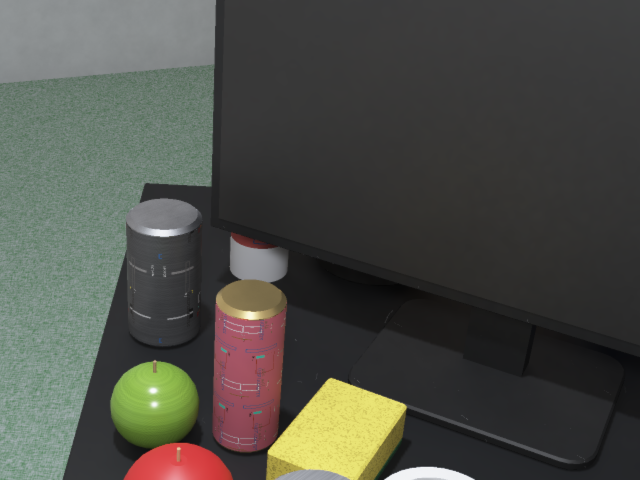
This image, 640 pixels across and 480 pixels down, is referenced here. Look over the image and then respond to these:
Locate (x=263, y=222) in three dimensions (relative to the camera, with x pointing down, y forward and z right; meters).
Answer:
(-0.016, 0.944, -0.052)

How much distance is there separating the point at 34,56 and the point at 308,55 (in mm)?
2678

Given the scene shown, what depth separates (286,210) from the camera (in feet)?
3.04

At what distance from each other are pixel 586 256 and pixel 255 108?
0.31 m

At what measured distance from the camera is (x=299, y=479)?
625mm

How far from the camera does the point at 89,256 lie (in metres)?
2.41

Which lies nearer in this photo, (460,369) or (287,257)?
(460,369)

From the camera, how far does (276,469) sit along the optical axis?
2.470ft

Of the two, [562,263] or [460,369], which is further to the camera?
[460,369]

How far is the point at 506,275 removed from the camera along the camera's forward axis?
855 millimetres

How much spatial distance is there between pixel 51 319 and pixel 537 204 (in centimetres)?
156.2

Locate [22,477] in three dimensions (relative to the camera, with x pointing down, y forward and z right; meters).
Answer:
(0.410, 1.754, -0.514)

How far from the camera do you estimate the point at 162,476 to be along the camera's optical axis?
0.67 m

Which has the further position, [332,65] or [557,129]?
[332,65]

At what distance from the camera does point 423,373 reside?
0.90 meters

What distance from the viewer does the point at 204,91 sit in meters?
3.39

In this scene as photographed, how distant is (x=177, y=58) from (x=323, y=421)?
291.3 cm
